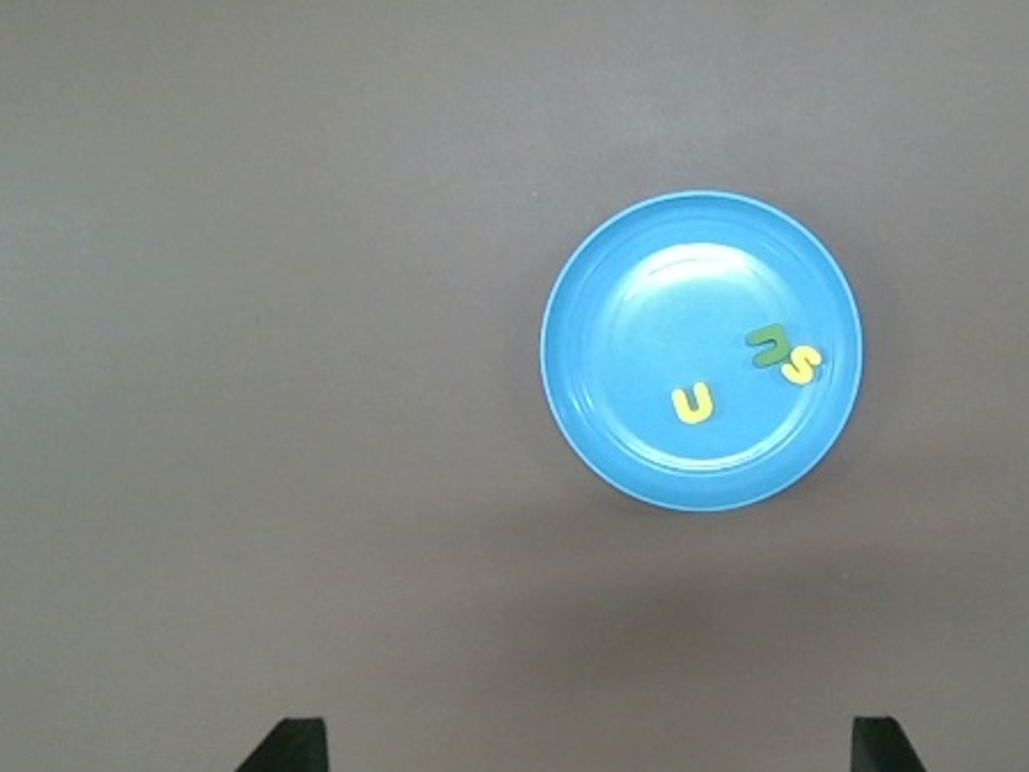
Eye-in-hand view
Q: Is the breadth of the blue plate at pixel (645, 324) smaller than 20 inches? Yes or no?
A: yes
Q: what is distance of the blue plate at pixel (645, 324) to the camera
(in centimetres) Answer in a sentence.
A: From the viewpoint of this photo, the blue plate at pixel (645, 324) is 56.4 centimetres away.
